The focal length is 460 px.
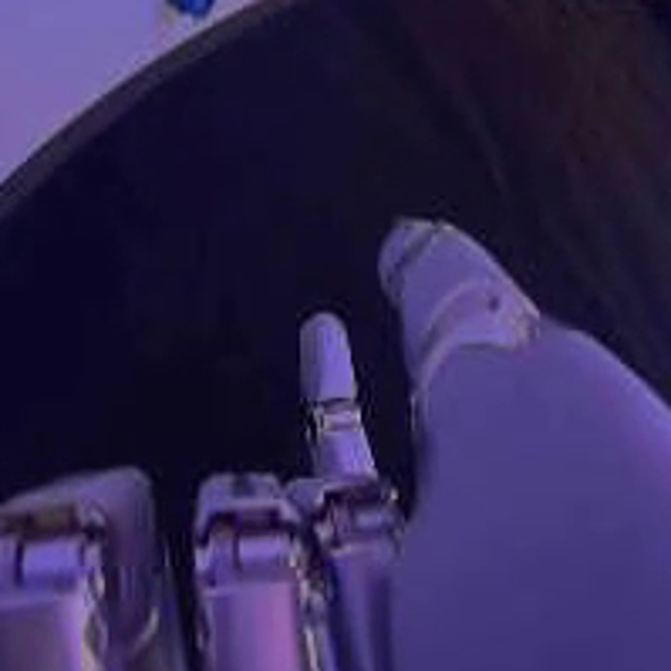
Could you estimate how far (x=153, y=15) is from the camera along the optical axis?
0.23m

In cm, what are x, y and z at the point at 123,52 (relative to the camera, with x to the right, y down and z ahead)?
(-11.9, -12.3, 22.5)

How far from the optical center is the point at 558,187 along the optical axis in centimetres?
99.5

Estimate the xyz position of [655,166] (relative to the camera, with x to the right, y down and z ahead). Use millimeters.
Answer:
(1045, -510, 1251)

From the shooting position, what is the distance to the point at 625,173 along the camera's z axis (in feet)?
3.78

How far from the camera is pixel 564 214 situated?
97.0 centimetres

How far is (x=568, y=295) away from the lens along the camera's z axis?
2.916 ft

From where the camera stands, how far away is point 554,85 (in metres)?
1.15

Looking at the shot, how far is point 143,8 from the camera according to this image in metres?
0.21

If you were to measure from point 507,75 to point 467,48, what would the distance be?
0.409 ft

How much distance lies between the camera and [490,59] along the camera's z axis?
1.07 m

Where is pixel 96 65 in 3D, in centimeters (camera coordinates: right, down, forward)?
(-12.7, -11.3, 21.3)

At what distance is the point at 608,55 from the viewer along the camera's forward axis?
1395 millimetres
